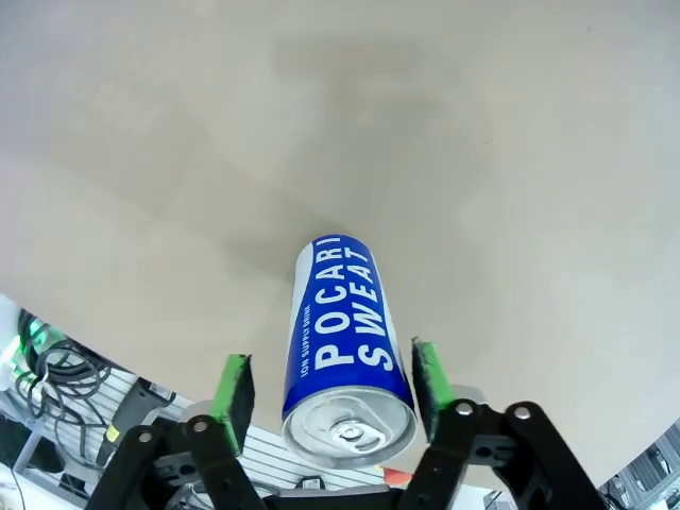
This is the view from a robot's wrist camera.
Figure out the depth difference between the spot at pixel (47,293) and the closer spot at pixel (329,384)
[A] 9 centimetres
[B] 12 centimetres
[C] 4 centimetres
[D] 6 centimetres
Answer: B
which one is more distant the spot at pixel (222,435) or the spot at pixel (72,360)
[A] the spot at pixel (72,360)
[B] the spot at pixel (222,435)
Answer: A
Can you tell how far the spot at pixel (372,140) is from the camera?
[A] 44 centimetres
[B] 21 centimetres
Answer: B
